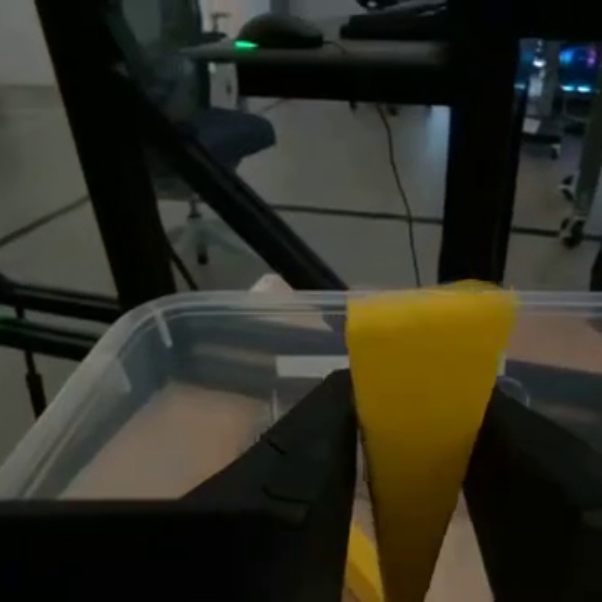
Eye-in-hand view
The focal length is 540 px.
the yellow block at (x=427, y=427) distance (gripper tips): 0.025 m
